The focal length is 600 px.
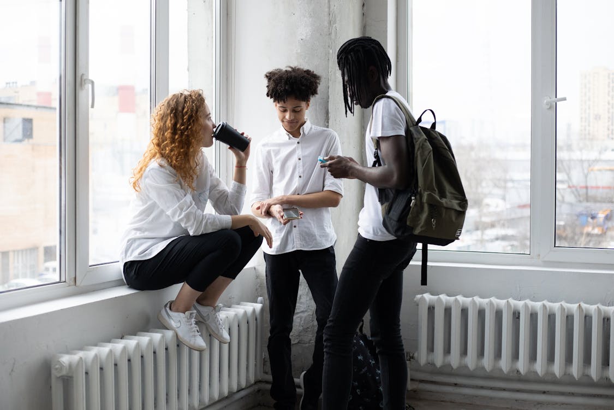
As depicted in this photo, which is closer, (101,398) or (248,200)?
(101,398)

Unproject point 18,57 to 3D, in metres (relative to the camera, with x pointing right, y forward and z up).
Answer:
(-0.89, 1.87, 0.46)

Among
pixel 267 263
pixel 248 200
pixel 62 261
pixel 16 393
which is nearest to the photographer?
pixel 16 393

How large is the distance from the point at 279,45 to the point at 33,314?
1.59 meters

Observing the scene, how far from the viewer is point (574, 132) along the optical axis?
2.80 metres

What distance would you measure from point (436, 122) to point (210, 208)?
1211mm

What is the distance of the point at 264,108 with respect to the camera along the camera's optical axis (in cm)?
280

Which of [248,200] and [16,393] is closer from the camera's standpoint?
[16,393]

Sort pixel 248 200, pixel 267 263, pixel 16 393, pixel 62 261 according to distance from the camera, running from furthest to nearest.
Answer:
pixel 248 200, pixel 267 263, pixel 62 261, pixel 16 393

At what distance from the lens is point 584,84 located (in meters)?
2.78

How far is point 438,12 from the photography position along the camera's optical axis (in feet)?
9.86

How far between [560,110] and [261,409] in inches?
76.7

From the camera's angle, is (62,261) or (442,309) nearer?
(62,261)

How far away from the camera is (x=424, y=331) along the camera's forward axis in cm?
278

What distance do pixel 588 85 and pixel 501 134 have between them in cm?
44

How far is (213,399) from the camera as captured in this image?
2.36 m

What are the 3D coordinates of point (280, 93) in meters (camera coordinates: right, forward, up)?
(-0.10, 2.34, 0.43)

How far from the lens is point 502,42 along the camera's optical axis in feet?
9.55

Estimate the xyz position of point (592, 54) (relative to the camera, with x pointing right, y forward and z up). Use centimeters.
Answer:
(131, 276, 69)

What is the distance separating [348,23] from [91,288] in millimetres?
1608

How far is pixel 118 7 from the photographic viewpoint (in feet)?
7.38

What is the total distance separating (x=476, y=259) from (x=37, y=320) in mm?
2014

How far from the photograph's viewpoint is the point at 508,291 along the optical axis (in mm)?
2791
